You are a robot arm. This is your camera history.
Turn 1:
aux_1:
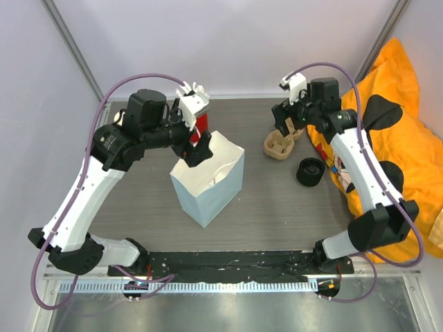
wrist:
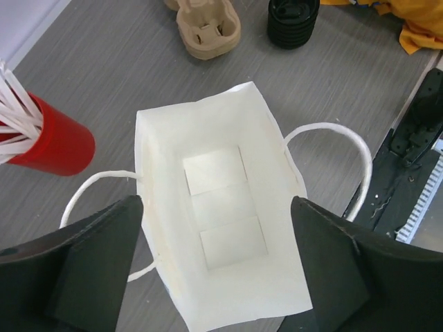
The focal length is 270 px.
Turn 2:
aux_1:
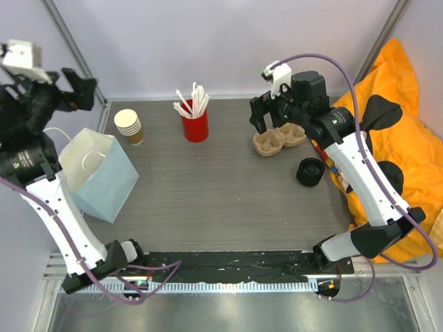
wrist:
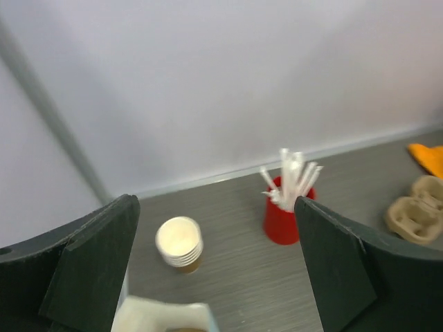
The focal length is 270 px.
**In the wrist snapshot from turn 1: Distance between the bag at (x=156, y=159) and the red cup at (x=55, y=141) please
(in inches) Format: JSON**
{"result_in": 7.8}

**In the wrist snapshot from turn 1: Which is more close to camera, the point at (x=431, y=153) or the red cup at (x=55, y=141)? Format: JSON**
{"result": "red cup at (x=55, y=141)"}

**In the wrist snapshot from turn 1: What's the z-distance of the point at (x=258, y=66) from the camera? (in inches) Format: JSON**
{"result_in": 21.6}

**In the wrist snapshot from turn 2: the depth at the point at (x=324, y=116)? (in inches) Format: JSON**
{"result_in": 31.3}

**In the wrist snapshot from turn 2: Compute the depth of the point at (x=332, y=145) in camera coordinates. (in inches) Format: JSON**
{"result_in": 35.4}

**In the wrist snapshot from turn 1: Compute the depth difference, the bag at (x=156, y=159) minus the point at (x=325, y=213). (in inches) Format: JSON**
{"result_in": 7.7}

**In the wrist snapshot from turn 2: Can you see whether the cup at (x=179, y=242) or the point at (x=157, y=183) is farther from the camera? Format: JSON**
{"result": "point at (x=157, y=183)"}

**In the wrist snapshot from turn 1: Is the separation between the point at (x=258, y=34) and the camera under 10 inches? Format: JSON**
{"result": false}

